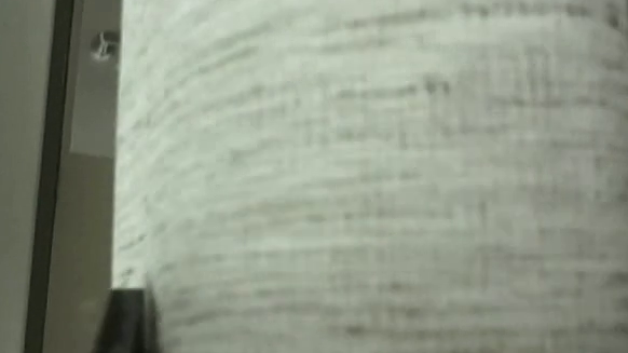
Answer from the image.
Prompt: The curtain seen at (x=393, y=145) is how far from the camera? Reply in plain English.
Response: The distance between the lens and the curtain seen at (x=393, y=145) is 12.6 cm.

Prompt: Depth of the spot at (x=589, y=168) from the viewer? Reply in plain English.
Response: The camera depth at the spot at (x=589, y=168) is 13.3 cm.

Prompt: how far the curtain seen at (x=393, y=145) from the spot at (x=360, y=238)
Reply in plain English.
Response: Between the curtain seen at (x=393, y=145) and the spot at (x=360, y=238), the distance is 1.6 cm.

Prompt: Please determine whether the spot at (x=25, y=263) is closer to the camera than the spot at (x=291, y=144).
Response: No

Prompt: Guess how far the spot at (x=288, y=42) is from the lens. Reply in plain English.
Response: The spot at (x=288, y=42) has a depth from the camera of 13.2 cm.

